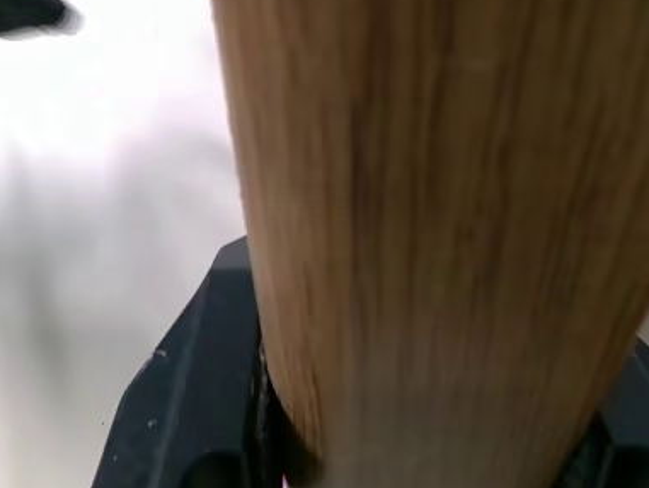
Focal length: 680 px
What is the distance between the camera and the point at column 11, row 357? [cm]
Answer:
Somewhere near 23.1 centimetres.
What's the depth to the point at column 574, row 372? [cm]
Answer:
Around 5.6 centimetres.
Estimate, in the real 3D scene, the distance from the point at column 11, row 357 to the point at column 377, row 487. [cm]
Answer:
~20.0 centimetres
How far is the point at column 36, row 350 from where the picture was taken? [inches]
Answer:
Depth: 9.0 inches.
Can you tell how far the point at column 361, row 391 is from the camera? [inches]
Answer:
Somewhere near 2.2 inches.
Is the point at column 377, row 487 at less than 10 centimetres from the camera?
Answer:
Yes.
